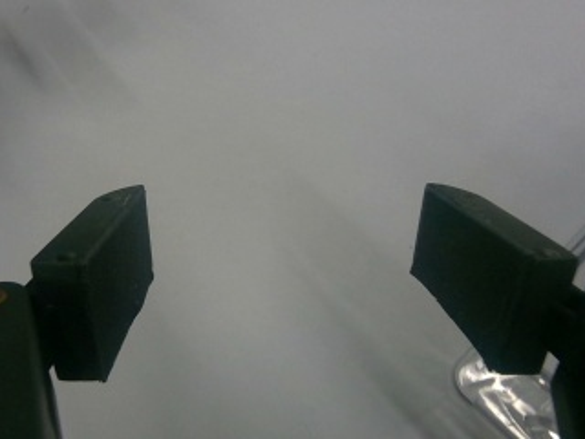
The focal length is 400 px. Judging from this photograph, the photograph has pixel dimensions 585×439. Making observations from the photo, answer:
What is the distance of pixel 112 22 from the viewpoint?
303mm

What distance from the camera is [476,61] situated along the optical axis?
22.0cm

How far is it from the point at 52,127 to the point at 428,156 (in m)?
0.240

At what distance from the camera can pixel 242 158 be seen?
0.709 feet

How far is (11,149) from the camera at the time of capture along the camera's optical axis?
0.254 meters

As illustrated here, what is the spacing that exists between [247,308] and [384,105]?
128 mm

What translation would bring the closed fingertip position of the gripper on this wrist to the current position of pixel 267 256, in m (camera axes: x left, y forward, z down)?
(0.010, 0.074, 0.009)

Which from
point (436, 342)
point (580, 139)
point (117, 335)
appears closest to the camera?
point (117, 335)

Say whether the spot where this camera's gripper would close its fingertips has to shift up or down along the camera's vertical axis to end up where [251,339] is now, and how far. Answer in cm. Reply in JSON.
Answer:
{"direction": "down", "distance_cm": 4.3}

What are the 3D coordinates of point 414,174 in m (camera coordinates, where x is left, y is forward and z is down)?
(-0.057, 0.194, -0.021)

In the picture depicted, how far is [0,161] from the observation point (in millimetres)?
250

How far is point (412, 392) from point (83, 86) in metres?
0.279

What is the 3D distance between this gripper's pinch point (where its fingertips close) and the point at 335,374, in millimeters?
71

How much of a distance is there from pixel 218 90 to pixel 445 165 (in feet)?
0.458

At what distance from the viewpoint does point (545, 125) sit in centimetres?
19.5

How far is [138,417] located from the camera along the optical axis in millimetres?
161

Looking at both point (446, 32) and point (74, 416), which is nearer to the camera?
point (74, 416)

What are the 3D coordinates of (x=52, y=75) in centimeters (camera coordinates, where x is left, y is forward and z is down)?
(18.3, 28.5, -11.0)

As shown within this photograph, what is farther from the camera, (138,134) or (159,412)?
(138,134)

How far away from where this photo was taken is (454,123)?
204mm

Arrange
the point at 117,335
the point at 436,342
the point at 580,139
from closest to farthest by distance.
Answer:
1. the point at 117,335
2. the point at 436,342
3. the point at 580,139

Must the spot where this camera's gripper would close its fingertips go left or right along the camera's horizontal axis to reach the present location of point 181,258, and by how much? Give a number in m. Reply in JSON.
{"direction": "left", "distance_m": 0.053}

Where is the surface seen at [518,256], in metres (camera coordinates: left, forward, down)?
(-0.042, 0.078, 0.007)

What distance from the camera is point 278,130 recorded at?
221 millimetres

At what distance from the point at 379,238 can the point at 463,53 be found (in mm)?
120

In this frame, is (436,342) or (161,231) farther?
(161,231)

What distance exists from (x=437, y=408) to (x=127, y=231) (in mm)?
126
